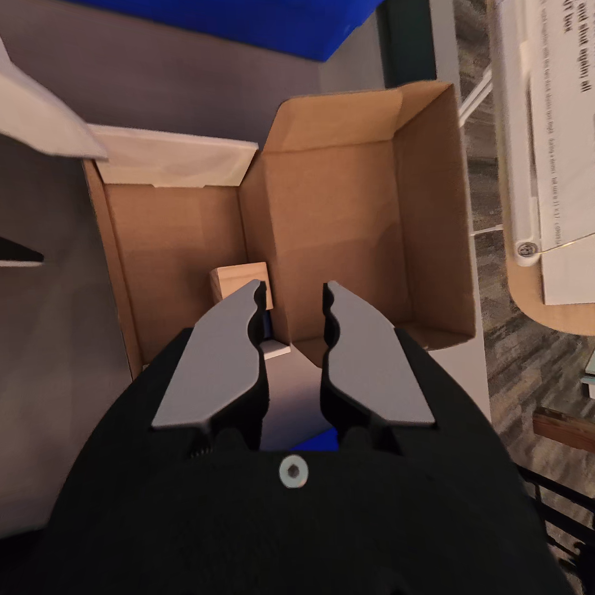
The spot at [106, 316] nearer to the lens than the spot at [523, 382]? yep
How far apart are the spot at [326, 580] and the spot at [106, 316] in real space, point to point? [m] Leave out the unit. 0.207
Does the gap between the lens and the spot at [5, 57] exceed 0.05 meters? yep
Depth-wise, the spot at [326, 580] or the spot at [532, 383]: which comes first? spot at [326, 580]
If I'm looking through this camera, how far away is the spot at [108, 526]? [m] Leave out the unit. 0.043
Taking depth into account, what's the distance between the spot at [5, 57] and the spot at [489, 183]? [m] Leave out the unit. 2.466
